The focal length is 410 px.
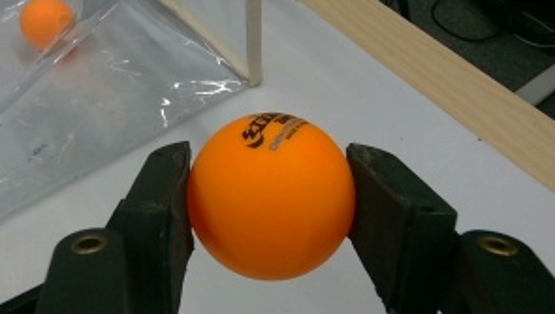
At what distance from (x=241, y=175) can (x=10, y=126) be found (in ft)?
0.811

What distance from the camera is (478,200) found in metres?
0.283

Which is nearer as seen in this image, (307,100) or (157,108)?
(157,108)

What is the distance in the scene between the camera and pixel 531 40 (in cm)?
152.6

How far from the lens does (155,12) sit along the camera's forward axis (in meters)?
0.347

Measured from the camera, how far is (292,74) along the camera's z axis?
327 mm

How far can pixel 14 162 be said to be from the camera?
243 mm

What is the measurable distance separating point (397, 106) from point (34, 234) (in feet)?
0.868

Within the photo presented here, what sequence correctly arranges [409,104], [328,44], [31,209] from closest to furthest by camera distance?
[31,209], [409,104], [328,44]

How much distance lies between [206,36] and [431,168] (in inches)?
7.85

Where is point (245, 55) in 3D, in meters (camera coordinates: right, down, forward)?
(-0.026, -0.081, 0.323)

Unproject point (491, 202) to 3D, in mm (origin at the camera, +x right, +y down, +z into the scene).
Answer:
(140, 30, 284)

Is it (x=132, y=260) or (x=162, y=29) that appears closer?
(x=132, y=260)

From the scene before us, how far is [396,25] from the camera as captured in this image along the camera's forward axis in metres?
0.421

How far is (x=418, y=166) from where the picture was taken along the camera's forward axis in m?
0.292

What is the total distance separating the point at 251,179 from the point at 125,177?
0.629 ft

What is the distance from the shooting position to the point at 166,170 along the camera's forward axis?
3.34 inches

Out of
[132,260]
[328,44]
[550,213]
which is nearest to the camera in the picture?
[132,260]

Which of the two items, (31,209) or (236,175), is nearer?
(236,175)

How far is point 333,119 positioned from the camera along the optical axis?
30.6cm

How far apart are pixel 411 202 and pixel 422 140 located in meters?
0.247

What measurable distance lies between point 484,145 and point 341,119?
0.105 meters

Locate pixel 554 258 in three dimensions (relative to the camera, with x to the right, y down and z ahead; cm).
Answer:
(16.6, 6.2, 26.6)
